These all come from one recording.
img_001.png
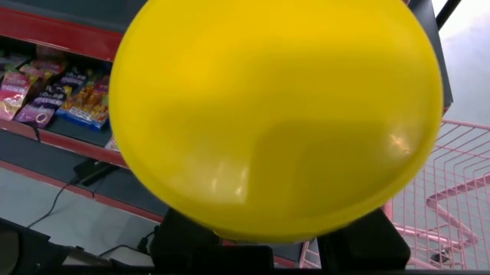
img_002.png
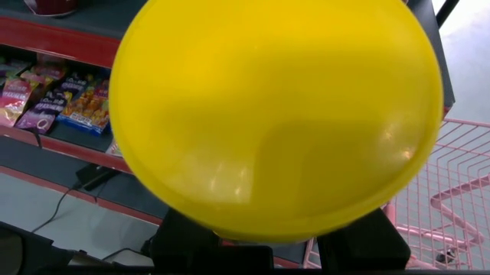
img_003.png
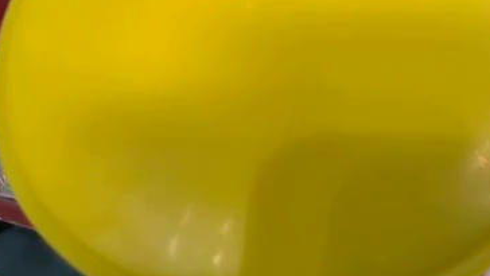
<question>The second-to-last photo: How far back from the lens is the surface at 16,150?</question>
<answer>Its depth is about 1160 mm.</answer>
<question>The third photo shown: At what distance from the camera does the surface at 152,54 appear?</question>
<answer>I'd say 77 mm.</answer>
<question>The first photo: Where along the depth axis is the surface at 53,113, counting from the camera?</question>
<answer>761 mm from the camera.</answer>
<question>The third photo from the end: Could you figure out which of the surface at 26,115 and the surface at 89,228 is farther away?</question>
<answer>The surface at 89,228 is deeper.</answer>
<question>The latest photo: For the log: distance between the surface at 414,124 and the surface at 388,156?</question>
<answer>Around 7 mm, point to point.</answer>
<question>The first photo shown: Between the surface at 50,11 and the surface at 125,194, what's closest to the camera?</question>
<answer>The surface at 50,11 is the nearer one.</answer>
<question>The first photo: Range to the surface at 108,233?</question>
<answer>1069 mm from the camera.</answer>
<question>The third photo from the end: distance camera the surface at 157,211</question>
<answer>Roughly 1033 mm from the viewpoint.</answer>
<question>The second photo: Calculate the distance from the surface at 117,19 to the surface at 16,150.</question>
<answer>1219 mm</answer>
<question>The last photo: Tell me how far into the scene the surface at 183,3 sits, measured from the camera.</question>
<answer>79 mm, roughly.</answer>
